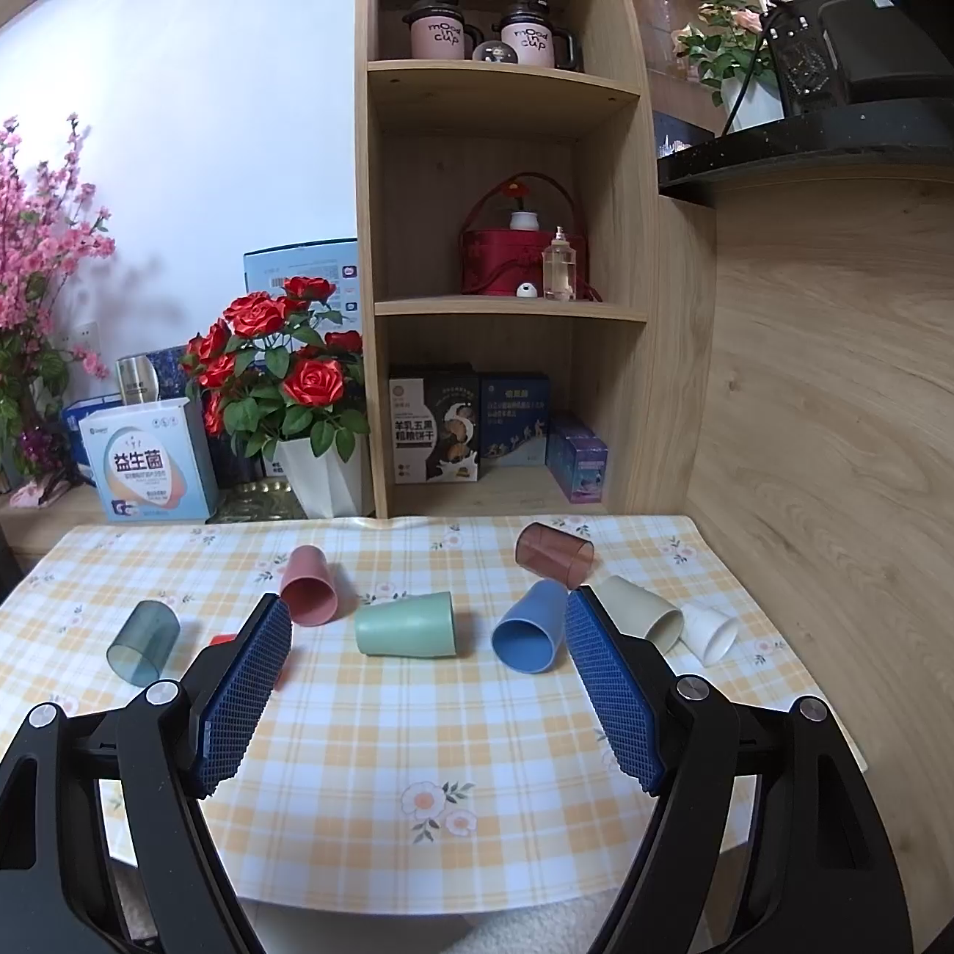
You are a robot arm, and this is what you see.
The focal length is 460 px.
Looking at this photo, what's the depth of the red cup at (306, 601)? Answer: 54.9 cm.
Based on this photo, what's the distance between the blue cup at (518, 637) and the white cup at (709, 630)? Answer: 22.3 cm.
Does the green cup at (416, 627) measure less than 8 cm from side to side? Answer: Yes.
